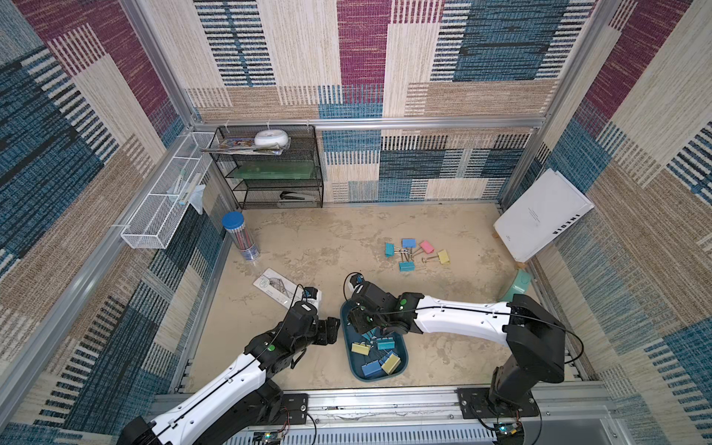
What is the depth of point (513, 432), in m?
0.720
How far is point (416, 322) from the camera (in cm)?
57.4
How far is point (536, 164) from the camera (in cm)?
104.8
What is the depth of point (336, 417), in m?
0.737
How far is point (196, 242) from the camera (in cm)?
98.1
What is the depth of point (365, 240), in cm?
110.9
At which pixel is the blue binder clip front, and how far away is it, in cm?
(371, 368), 80.3 cm
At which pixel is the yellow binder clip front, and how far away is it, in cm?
(389, 365), 78.9 cm
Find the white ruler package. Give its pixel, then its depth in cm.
(282, 289), 97.5 cm
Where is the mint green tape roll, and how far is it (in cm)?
(523, 278), 84.9 cm
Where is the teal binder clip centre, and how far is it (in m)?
(403, 267), 1.019 m
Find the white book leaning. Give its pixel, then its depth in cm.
(544, 211), 92.3 cm
